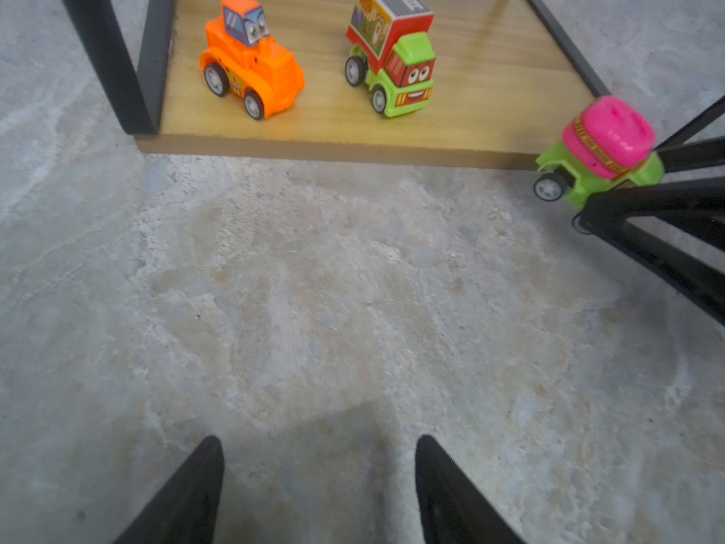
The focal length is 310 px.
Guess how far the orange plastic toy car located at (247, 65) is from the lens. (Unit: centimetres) 13.6 cm.
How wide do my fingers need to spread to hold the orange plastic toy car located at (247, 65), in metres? 0.037 m.
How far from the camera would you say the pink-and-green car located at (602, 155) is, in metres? 0.128 m.
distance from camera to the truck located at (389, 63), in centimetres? 15.2 cm.
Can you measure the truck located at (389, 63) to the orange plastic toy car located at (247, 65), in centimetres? 6.8 cm.
